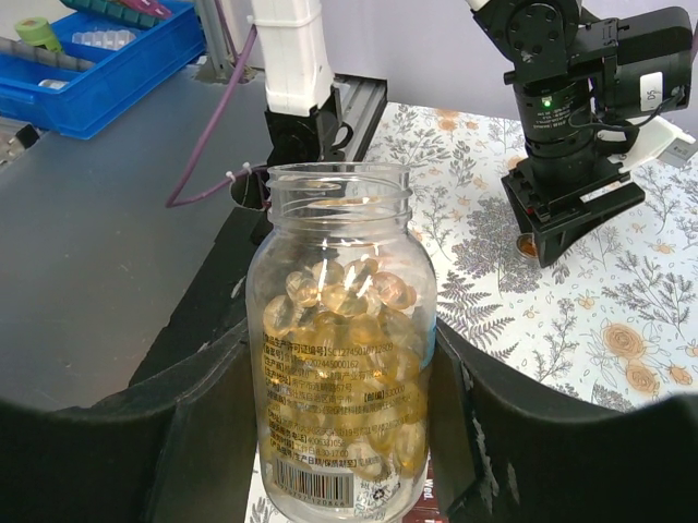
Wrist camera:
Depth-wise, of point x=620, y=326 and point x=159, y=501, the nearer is point x=159, y=501.
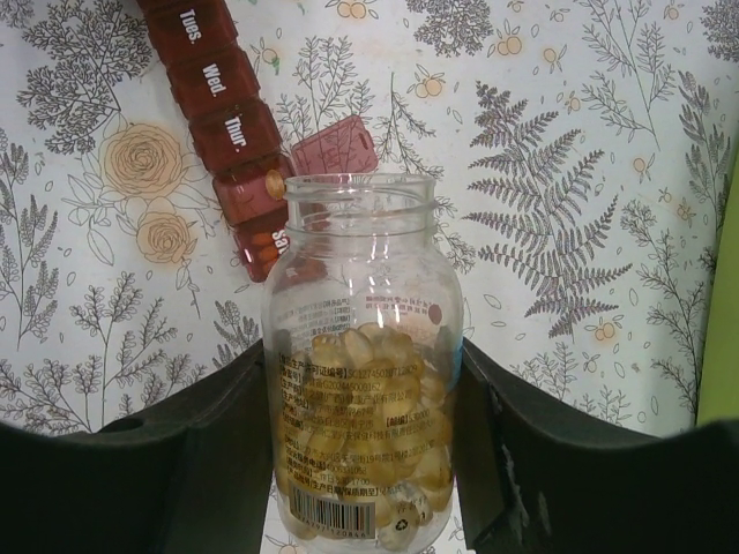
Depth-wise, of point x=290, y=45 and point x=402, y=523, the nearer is point x=402, y=523.
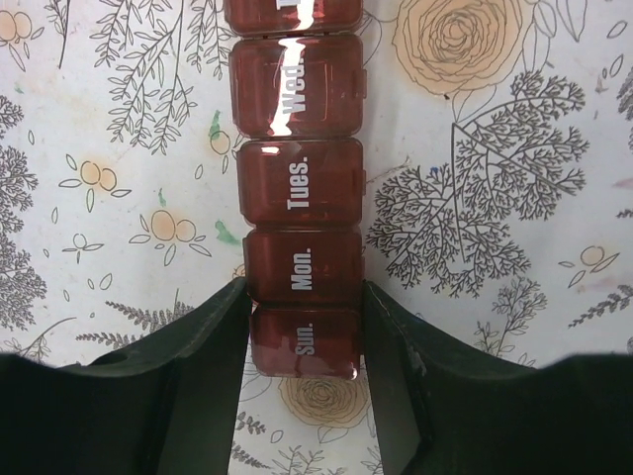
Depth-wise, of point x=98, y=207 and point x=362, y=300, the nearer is point x=362, y=300.
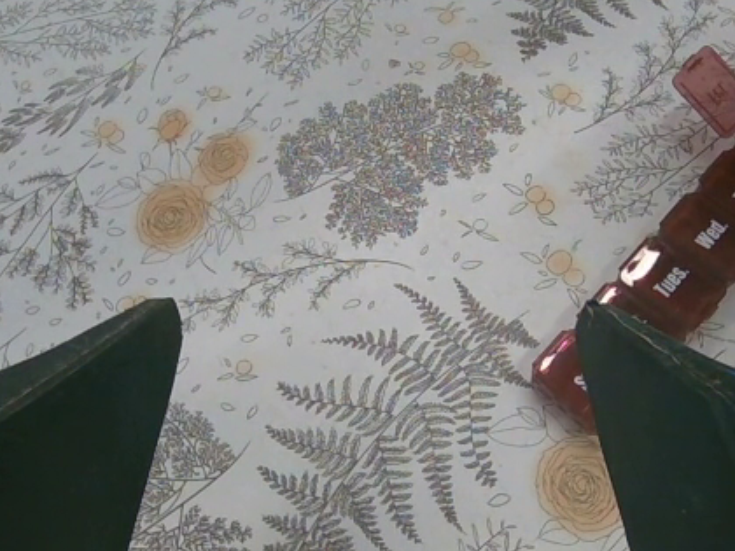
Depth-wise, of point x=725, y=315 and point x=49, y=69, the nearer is point x=725, y=315.
